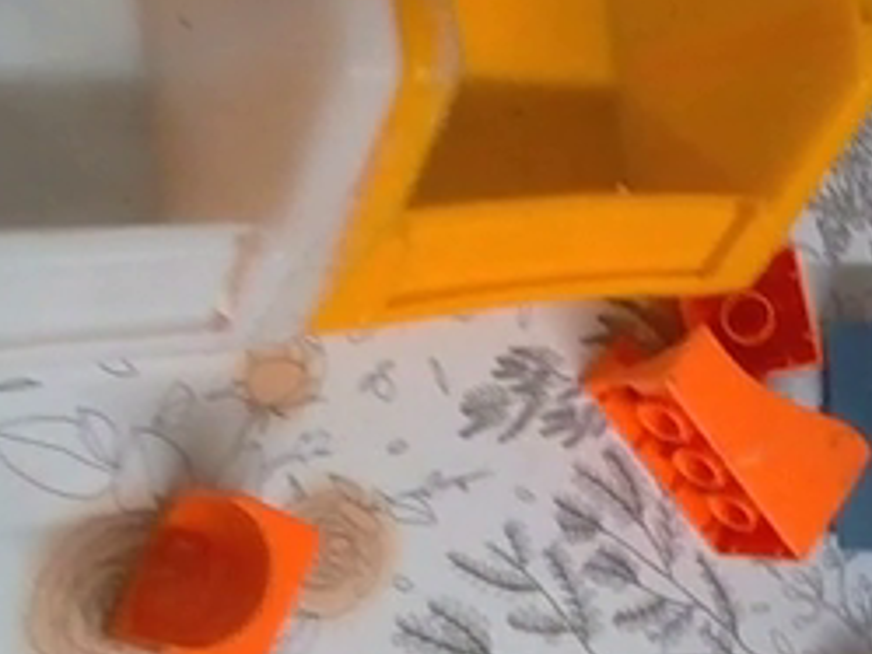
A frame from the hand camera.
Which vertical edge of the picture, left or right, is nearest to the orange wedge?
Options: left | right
right
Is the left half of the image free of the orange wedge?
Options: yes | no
yes
